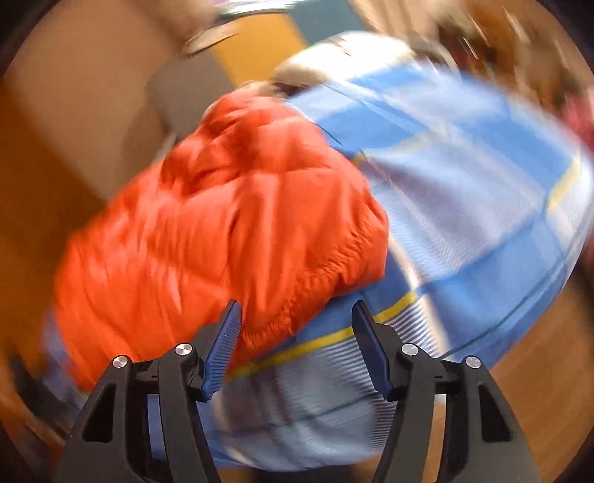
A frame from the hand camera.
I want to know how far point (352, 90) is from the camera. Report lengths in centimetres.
Around 36.2 centimetres.

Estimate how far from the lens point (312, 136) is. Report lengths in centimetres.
About 15.5 centimetres.

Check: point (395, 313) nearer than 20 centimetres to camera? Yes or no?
yes

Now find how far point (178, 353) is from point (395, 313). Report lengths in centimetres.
roughly 13.5 centimetres

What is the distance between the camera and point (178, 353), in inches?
Estimated at 2.7 inches.

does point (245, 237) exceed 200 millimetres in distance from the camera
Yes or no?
no

